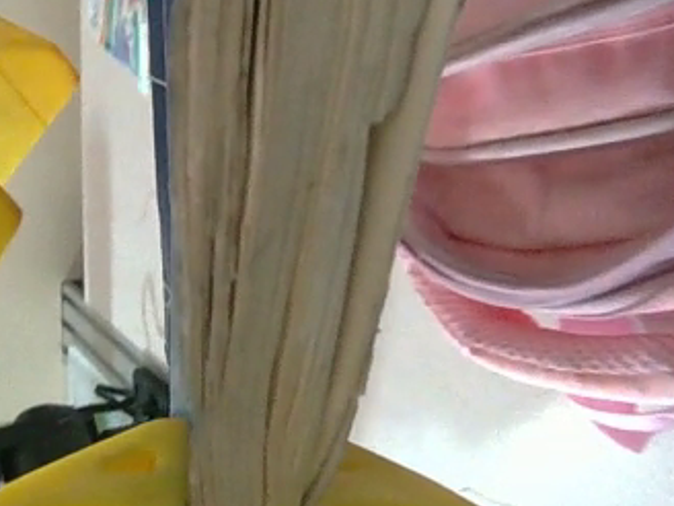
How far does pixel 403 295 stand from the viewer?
39.4cm

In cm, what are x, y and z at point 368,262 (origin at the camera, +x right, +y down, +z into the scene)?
(0.2, 0.1, 6.5)

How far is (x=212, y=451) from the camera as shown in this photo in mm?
66

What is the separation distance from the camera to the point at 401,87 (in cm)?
6.0

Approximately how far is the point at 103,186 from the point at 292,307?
67.8 cm

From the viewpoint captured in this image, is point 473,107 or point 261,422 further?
point 473,107

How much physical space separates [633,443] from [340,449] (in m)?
0.239

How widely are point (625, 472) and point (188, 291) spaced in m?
0.280

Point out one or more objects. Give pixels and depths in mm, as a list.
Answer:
- page block (323, 91): 58 mm

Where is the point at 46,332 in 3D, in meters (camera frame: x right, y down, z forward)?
(-0.313, 0.087, 0.849)

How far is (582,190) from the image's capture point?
244mm

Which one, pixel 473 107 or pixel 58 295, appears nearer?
pixel 473 107

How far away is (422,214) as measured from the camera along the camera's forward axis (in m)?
0.294

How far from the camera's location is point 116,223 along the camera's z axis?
0.692 meters

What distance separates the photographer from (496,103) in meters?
0.257

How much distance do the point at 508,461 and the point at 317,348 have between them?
0.307m

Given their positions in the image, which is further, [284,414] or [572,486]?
[572,486]

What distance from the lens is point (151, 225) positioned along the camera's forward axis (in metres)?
0.633
